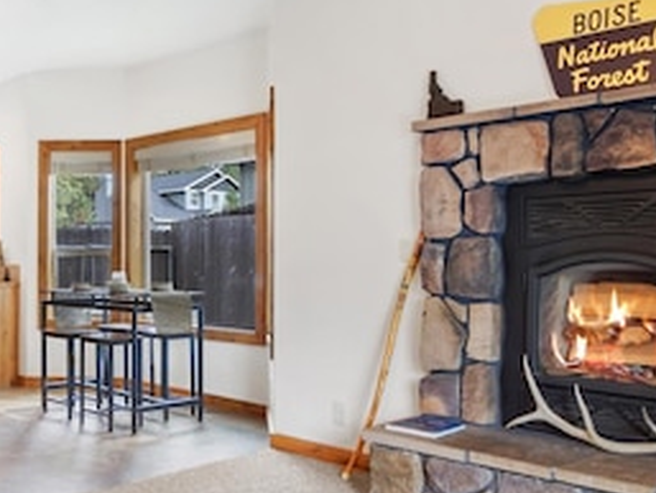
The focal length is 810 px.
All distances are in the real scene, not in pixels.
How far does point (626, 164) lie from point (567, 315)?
0.72m

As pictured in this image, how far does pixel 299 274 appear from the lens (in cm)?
461

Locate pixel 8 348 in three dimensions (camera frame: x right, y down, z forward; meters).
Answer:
(-2.87, 0.92, 6.89)

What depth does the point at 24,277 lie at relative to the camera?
6.95 meters

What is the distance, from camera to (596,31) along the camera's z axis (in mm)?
3622

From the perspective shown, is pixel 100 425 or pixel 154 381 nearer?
pixel 100 425

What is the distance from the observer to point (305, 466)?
4.37 meters

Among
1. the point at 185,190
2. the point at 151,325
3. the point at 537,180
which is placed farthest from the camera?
the point at 185,190

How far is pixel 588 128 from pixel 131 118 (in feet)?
14.3

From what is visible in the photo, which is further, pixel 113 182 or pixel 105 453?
pixel 113 182

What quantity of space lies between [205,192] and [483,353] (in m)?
3.49

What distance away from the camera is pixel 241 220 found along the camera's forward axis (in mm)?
6276

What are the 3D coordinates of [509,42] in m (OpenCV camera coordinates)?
(0.78, -0.91, 3.88)

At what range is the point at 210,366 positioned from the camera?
6259mm

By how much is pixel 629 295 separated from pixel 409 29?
1.64 meters

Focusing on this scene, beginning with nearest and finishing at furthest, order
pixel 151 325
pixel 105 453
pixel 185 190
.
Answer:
pixel 105 453
pixel 151 325
pixel 185 190

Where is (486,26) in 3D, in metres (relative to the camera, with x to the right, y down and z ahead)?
(0.69, -1.00, 3.95)

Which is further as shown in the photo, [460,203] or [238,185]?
[238,185]

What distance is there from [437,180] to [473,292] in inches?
22.1

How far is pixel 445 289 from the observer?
3933mm

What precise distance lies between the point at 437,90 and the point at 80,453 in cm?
278

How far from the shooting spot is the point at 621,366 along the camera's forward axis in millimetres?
3624

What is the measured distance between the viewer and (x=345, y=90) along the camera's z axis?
4447 millimetres
